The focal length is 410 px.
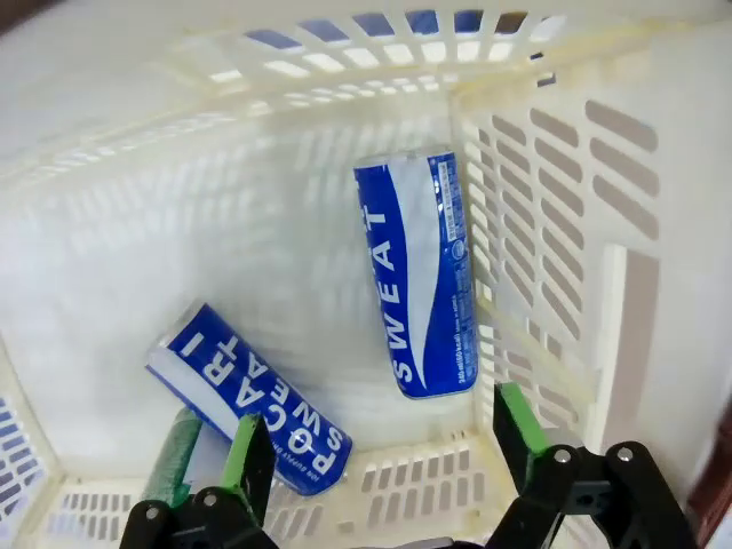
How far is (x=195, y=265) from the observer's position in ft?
0.767

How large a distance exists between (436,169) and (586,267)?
8.4cm

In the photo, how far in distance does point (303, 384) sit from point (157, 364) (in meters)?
0.100

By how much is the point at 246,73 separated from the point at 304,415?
194mm

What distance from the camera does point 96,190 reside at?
0.212m

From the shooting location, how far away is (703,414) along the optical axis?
7.4cm

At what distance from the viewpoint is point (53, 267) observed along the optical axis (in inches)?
8.72

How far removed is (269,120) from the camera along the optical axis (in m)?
0.213

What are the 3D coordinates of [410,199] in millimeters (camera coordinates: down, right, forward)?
(-38, 20, 189)

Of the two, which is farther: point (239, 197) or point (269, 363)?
point (269, 363)

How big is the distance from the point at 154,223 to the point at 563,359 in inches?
8.94

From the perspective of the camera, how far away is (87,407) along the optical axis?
0.254 meters

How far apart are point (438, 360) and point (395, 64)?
0.484 feet

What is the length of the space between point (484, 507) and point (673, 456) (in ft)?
0.543

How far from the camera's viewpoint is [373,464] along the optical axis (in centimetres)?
27.7

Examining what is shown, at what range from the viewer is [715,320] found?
0.070 m

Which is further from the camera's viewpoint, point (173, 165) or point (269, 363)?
point (269, 363)

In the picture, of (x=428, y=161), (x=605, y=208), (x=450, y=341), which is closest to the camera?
(x=605, y=208)

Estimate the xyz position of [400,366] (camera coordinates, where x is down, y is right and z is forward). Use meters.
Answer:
(0.047, 0.019, 0.223)

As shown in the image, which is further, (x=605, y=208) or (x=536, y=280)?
(x=536, y=280)

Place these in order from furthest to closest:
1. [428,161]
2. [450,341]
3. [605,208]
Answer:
[450,341] → [428,161] → [605,208]

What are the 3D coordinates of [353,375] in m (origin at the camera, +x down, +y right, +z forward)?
(0.062, -0.008, 0.266)

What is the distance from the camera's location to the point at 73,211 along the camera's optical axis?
0.699 feet
